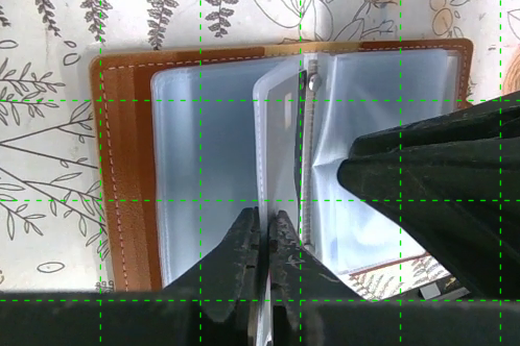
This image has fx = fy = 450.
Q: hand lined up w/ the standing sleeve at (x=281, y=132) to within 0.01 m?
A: no
